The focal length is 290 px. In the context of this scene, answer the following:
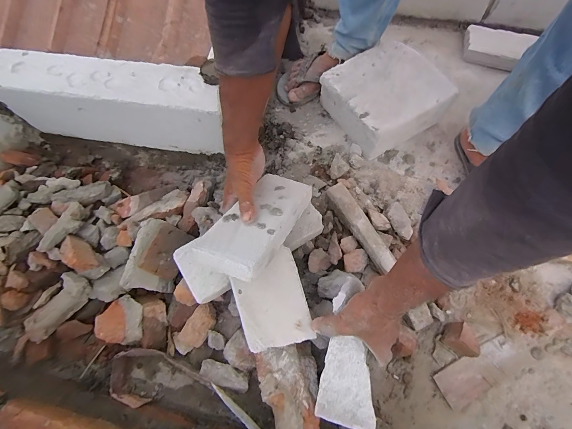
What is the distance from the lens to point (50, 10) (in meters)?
1.216

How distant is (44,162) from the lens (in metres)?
0.662

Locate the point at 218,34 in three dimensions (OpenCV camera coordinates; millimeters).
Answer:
(-78, -207, 331)

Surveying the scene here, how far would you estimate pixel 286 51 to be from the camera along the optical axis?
379 millimetres

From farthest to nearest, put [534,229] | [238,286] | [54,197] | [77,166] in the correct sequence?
[77,166] > [54,197] > [238,286] > [534,229]

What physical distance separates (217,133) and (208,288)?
0.993 ft

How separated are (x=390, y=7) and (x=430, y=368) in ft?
2.335

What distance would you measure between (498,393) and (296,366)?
343 mm

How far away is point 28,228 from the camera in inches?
22.18

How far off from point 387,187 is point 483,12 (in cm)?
55.8

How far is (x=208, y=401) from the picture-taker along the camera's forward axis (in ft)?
1.620

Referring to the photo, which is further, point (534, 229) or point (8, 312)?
point (8, 312)

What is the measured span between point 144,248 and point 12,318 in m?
0.269

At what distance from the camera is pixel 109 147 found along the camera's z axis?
2.253 ft

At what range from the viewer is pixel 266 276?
1.430 ft

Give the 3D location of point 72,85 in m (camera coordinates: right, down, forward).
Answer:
(-0.399, -0.241, 0.538)

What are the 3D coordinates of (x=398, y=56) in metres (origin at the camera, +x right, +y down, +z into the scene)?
(0.244, -0.342, 0.624)

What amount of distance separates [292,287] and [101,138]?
568 mm

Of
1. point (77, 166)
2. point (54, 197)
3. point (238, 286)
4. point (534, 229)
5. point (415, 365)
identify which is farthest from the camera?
point (77, 166)

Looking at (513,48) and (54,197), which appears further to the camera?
(513,48)

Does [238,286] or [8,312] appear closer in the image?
[238,286]

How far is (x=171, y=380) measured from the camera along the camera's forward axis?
19.99 inches

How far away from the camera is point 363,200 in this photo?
595mm
